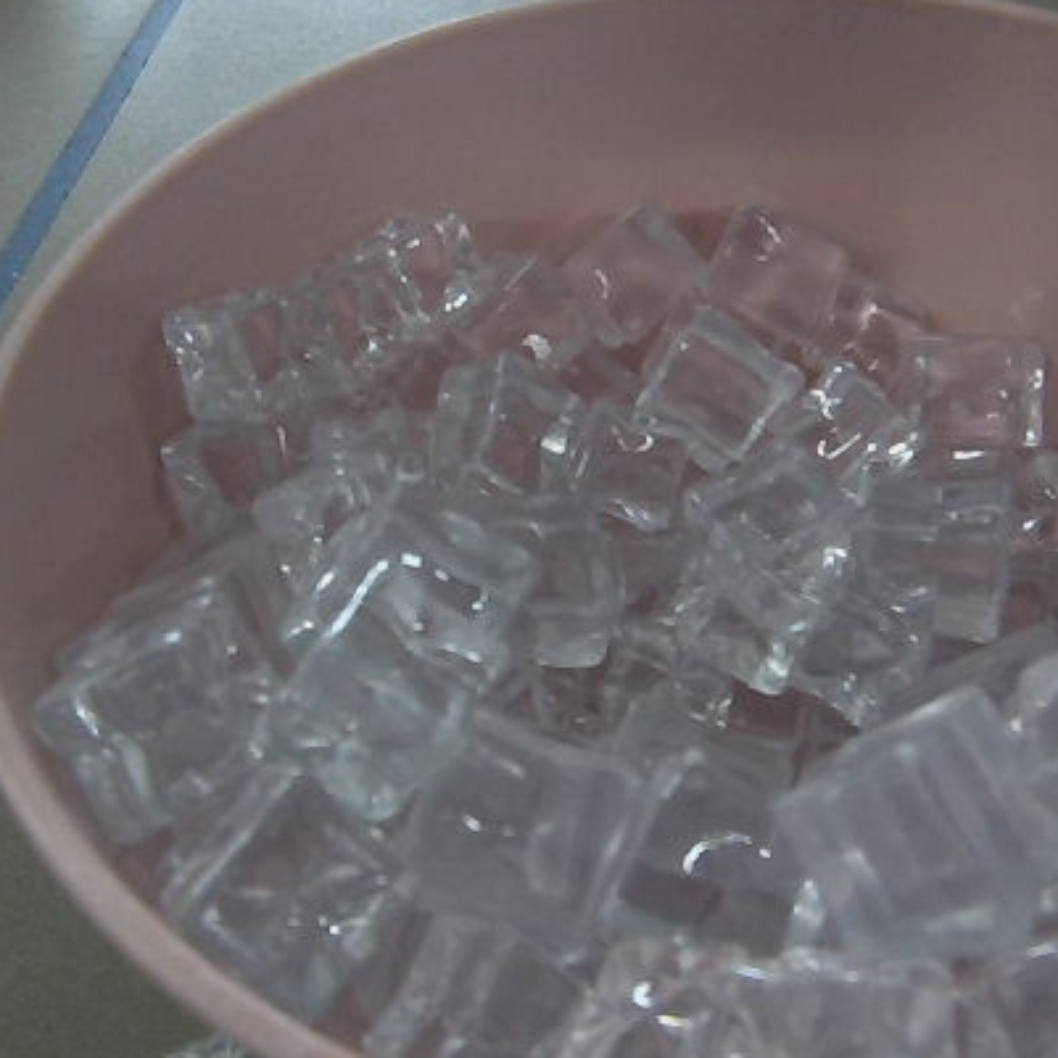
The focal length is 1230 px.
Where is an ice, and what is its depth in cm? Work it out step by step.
Position in the image: (930, 848)
Edges: (870, 733), (988, 950)
Apparent size = sqrt((988 - 870)^2 + (950 - 733)^2) = 247 px
Physical size: about 2.6 cm
Depth = focal length * physical size / apparent size = 1230 * 2.6 / 247 = 12.9 cm
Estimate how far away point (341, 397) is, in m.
0.206
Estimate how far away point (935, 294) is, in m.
0.234
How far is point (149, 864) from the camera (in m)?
0.129
